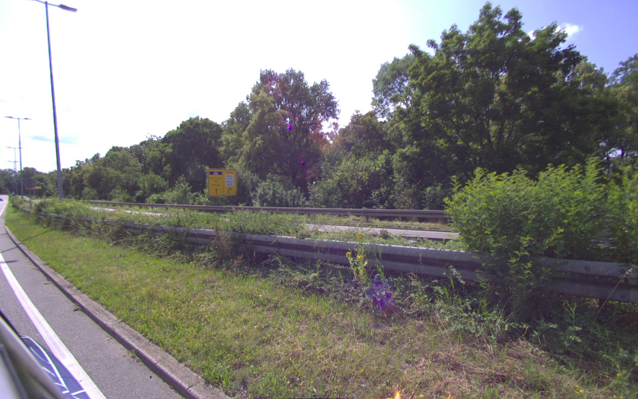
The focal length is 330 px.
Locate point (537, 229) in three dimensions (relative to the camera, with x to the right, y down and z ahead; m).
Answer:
(1.90, 0.26, 2.82)

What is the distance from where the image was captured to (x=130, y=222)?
354 inches

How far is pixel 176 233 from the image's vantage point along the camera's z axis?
7.30 meters

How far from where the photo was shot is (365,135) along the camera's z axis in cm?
4438

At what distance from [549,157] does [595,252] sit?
1472cm

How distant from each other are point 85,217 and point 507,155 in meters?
17.4

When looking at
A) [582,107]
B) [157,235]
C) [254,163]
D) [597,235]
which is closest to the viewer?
[597,235]

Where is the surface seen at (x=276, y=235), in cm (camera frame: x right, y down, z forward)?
(-60, 58, 528)

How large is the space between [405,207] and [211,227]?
13.5m

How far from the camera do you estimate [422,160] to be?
1753 centimetres

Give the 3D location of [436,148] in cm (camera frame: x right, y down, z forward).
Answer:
(637, -253, 1724)

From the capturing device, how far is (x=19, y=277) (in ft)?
21.6

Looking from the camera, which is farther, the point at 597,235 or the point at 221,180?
the point at 221,180

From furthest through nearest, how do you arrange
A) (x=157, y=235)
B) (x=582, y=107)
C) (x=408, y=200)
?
1. (x=408, y=200)
2. (x=582, y=107)
3. (x=157, y=235)

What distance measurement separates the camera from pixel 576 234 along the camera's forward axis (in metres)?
2.68

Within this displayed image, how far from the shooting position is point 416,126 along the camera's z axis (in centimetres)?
1634

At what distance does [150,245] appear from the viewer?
763 cm

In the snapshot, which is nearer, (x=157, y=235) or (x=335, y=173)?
(x=157, y=235)

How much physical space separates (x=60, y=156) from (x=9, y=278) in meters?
11.4

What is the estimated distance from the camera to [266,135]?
33.6 m

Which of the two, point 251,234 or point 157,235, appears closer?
point 251,234

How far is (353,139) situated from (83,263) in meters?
41.1

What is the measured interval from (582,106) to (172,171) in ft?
218
